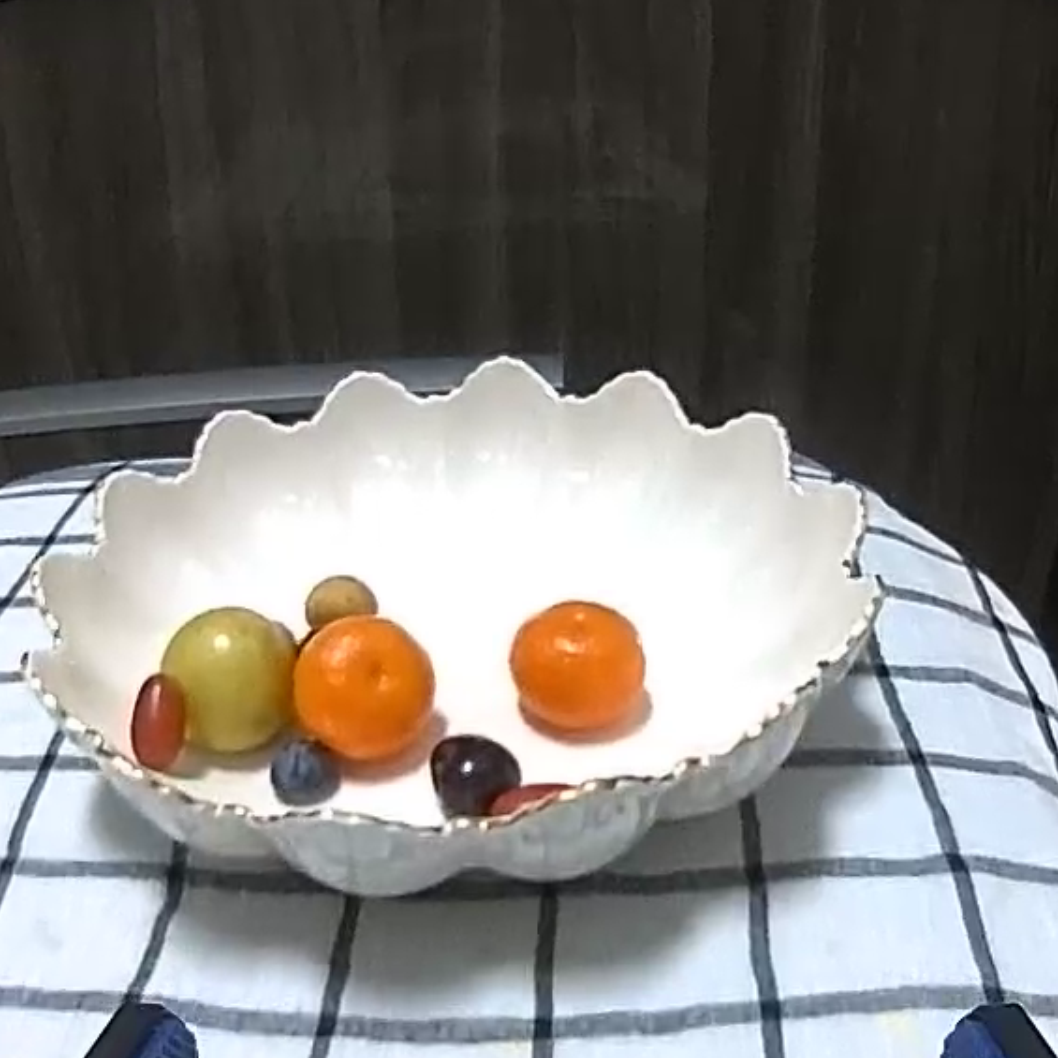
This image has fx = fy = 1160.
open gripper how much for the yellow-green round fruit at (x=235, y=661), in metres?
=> 0.038 m
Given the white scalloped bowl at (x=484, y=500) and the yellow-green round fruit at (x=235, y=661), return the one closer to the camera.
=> The yellow-green round fruit
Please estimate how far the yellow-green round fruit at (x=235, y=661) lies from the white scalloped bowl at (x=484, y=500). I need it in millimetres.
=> 161 mm
